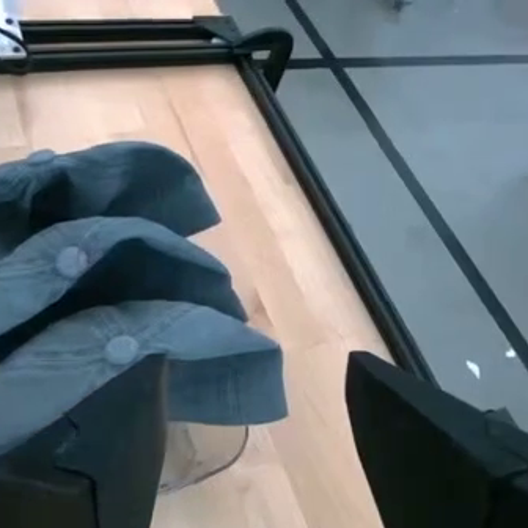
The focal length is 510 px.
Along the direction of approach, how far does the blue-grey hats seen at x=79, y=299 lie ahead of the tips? 17.2 cm
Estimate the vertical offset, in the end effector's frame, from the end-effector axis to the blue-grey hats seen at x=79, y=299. 5.3 cm down
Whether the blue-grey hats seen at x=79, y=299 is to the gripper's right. no
